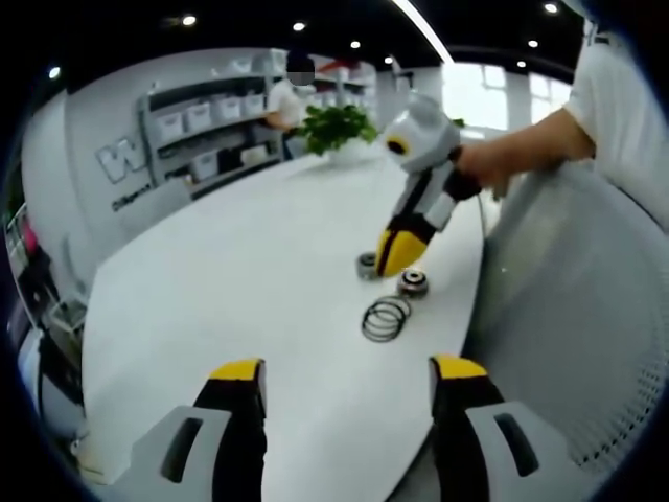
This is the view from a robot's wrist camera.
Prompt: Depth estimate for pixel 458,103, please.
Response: around 3.366 m

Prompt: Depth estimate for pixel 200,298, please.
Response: around 0.305 m

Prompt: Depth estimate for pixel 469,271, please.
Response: around 0.278 m

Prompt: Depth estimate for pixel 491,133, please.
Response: around 3.231 m

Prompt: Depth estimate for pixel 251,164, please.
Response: around 2.227 m

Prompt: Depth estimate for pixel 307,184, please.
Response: around 0.751 m

